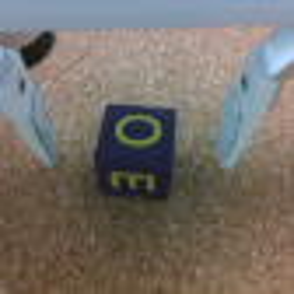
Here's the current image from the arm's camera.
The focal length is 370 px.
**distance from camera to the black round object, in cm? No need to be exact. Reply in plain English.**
Relative to the camera, the black round object sits at a depth of 25 cm.

